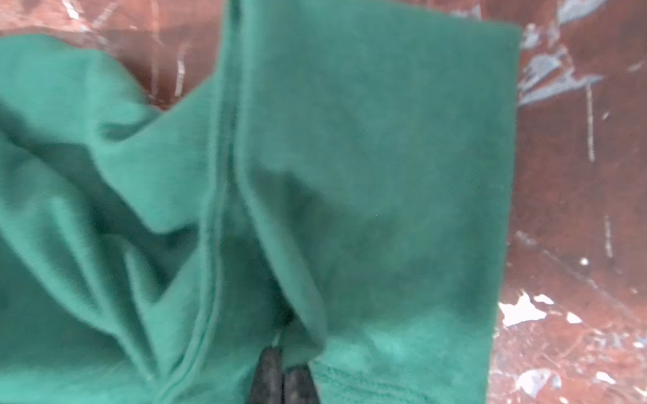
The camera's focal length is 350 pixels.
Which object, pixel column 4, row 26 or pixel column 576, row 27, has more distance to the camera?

Pixel column 4, row 26.

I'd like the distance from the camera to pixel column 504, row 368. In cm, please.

About 13.4 centimetres.

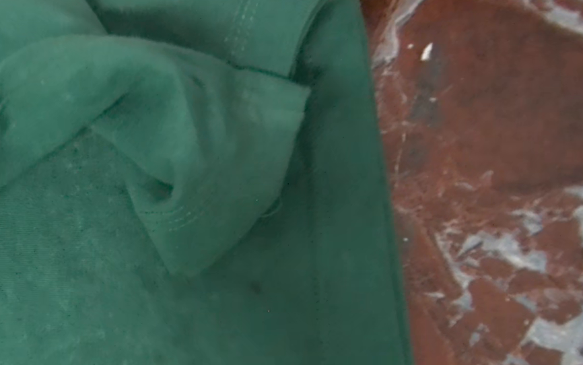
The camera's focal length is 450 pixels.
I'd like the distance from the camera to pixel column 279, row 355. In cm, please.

About 15.4 centimetres.

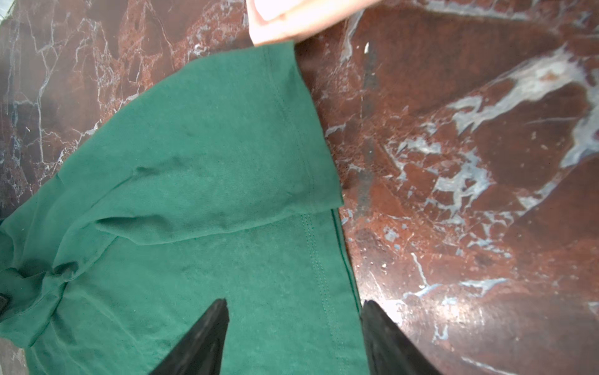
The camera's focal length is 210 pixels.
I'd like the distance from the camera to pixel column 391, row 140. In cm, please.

About 13.1 centimetres.

